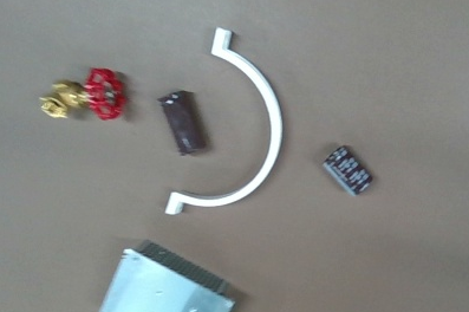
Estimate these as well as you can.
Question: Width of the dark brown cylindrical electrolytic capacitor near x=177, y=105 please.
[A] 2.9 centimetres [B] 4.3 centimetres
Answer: A

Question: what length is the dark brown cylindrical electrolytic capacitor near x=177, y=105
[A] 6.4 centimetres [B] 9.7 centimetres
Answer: A

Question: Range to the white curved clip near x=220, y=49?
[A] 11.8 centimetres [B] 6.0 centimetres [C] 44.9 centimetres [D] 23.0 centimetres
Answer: C

